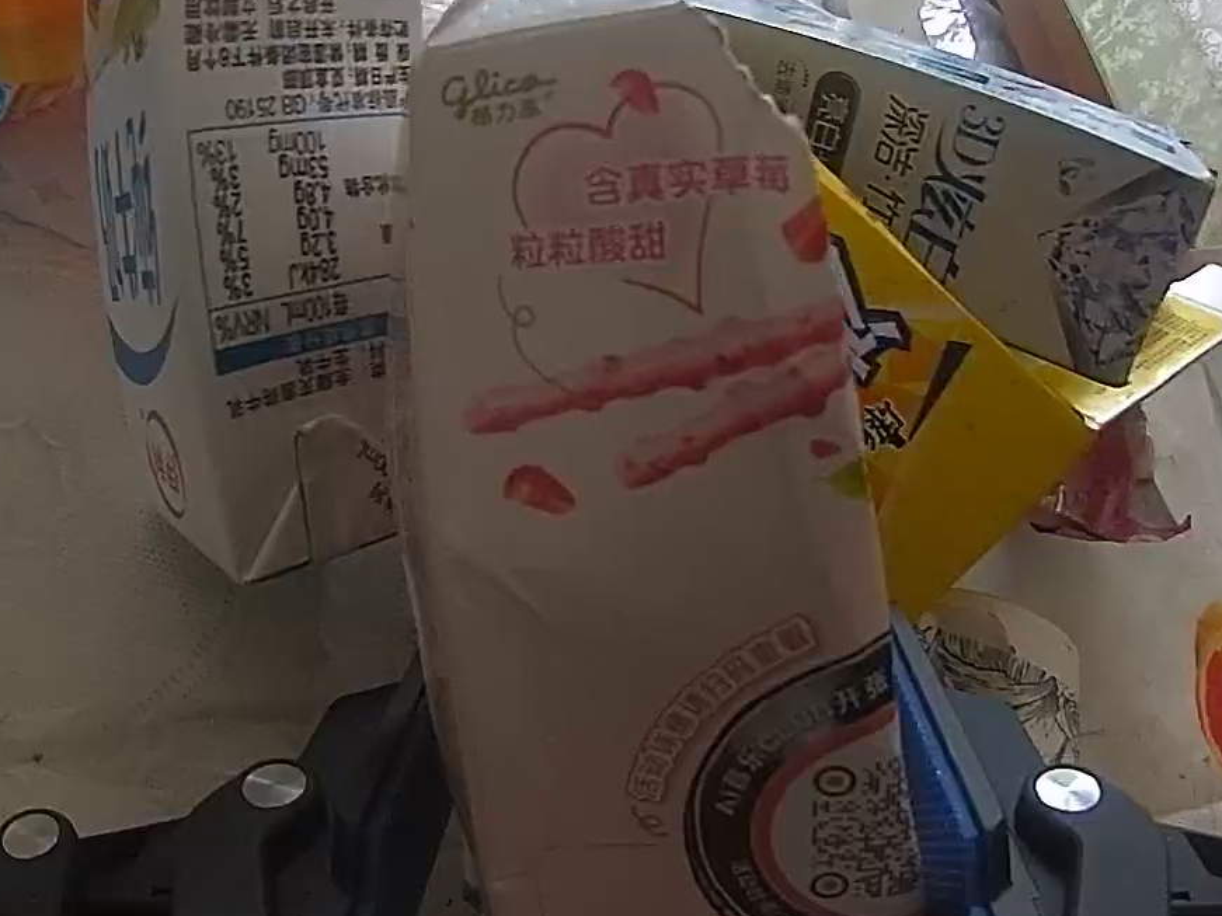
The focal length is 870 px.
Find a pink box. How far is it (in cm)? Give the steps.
Pixel: (661, 449)
Opposite edges: (415, 617), (882, 554)
Span in the image = √((882 - 415)² + (617 - 554)²) = 471 px
True span ≈ 4.5 cm
Depth = focal length · true span / span in the image = 870 · 4.5 / 471 = 8.3 cm
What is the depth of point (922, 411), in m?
0.13
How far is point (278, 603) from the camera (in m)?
0.14
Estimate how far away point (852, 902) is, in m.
0.08
